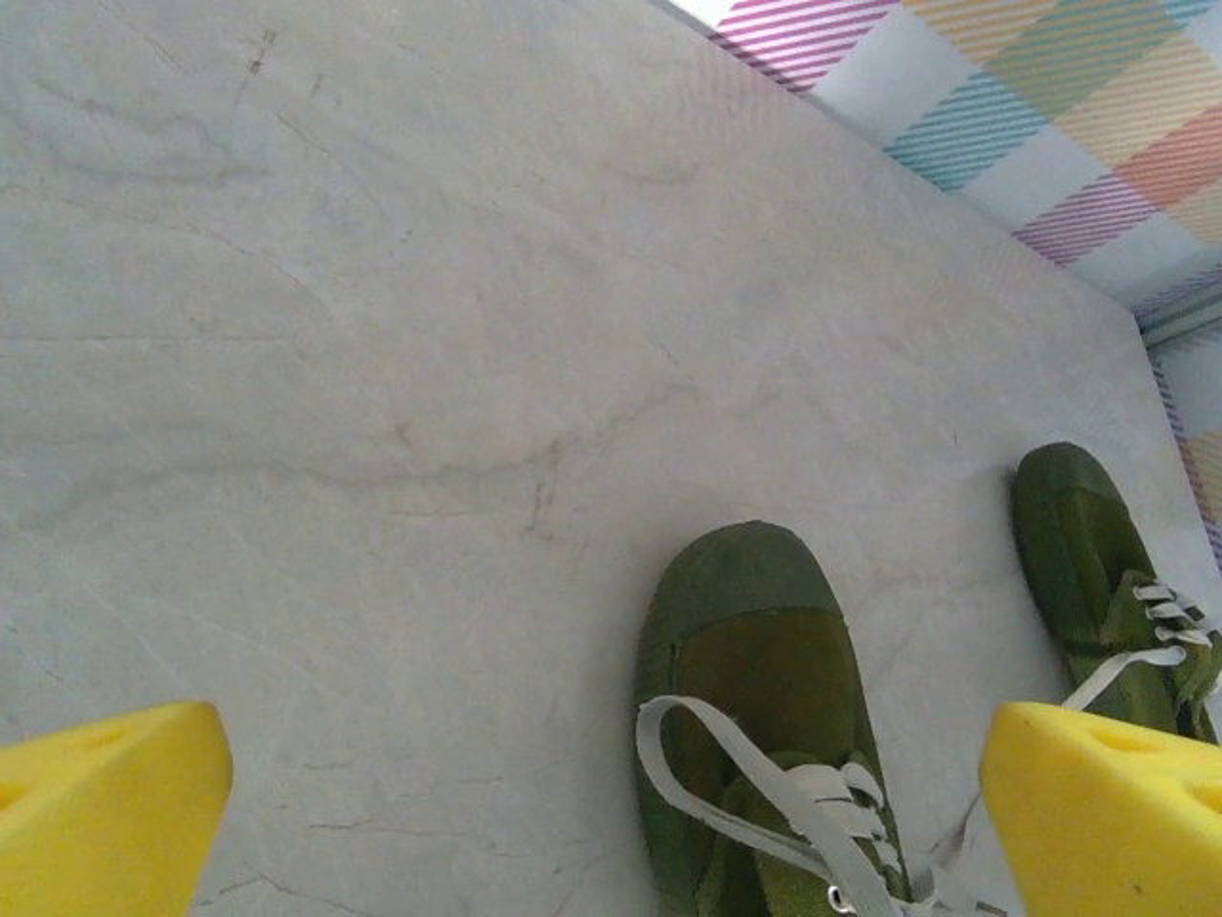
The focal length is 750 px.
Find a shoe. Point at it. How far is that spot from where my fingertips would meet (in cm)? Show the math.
Where the fingertips would meet: pixel (606, 744), depth ≈ 9.3 cm
Shoe: pixel (766, 812), depth ≈ 22.7 cm
Forward = object depth - fingertip depth = 22.7 - 9.3 = 13.4 cm
Right of the fingertips ≈ 5.0 cm
Down from the fingertips ≈ 7.2 cm
Straight-line distance = sqrt(forward^2 + right^2 + down^2) = sqrt(13.4^2 + 5.0^2 + 7.2^2) = 16.0 cm
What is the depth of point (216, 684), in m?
0.211
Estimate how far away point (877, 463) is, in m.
0.420
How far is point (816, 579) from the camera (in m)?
0.289
